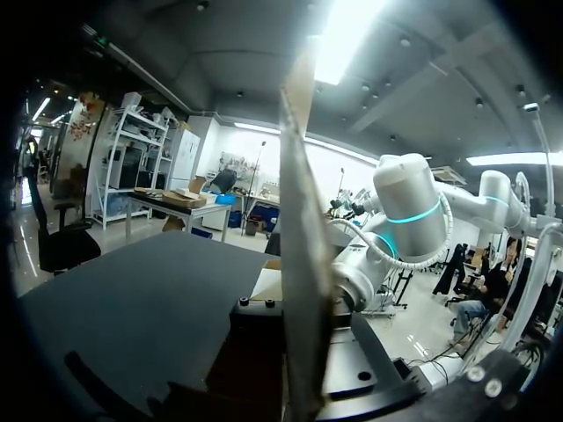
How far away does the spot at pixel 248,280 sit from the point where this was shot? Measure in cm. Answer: Approximately 47.1 cm.
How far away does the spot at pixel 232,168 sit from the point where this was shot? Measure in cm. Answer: Approximately 460.8 cm.
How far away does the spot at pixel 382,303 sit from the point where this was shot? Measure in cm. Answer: Approximately 151.1 cm.
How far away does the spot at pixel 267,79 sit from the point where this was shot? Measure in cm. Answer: Approximately 298.8 cm.
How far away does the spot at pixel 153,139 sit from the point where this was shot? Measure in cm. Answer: Approximately 234.3 cm.
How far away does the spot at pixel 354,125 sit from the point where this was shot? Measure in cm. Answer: Approximately 362.3 cm.
